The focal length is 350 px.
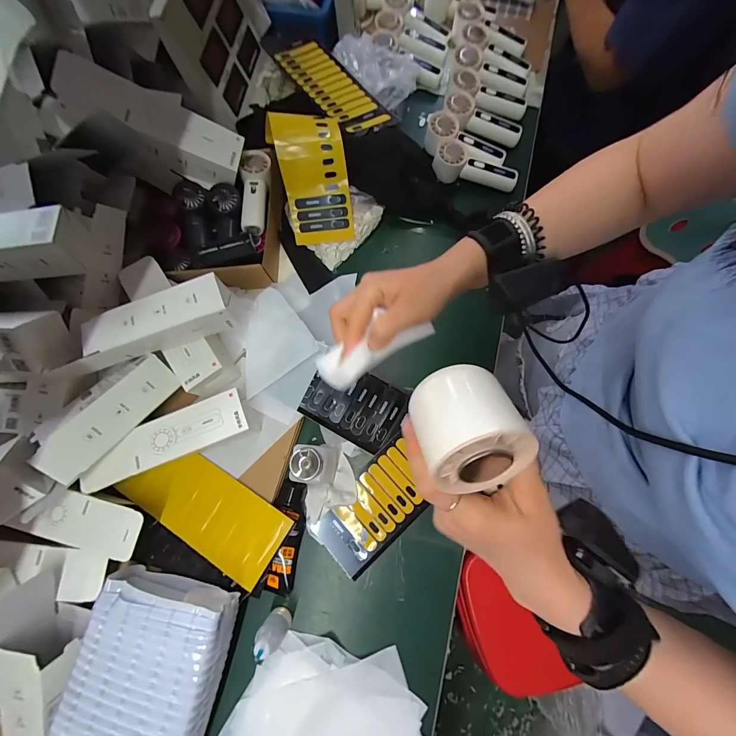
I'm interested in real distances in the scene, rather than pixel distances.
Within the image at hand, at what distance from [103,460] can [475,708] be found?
1.255m

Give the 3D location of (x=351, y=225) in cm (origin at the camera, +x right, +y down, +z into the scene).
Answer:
(-2.9, -25.2, 62.2)

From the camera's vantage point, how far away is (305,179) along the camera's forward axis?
1.924 ft

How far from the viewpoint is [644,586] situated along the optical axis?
38.7 cm

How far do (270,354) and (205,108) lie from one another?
450 millimetres

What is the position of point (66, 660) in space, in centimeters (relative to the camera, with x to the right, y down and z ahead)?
(-35.8, 34.8, 41.6)

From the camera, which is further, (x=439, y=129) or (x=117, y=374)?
(x=439, y=129)

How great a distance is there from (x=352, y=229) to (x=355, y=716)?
2.417 feet

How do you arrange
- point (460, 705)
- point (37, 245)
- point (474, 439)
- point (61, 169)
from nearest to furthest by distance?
point (474, 439) < point (37, 245) < point (61, 169) < point (460, 705)

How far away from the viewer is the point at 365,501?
1.783 feet

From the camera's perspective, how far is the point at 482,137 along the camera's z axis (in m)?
0.661

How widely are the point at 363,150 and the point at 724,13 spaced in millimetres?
585

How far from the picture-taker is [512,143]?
2.196ft

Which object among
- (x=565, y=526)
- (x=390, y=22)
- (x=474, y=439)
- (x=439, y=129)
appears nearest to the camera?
(x=474, y=439)

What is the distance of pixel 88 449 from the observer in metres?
0.460

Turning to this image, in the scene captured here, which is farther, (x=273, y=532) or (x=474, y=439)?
(x=273, y=532)

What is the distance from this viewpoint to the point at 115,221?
530 mm

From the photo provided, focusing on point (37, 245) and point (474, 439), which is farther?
point (37, 245)

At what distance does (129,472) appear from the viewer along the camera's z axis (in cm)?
47.9

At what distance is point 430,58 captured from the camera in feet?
2.299

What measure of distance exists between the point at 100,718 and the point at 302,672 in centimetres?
23.5

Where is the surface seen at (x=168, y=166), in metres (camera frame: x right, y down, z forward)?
(-0.329, -0.332, 0.578)

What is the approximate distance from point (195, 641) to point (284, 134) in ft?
2.315
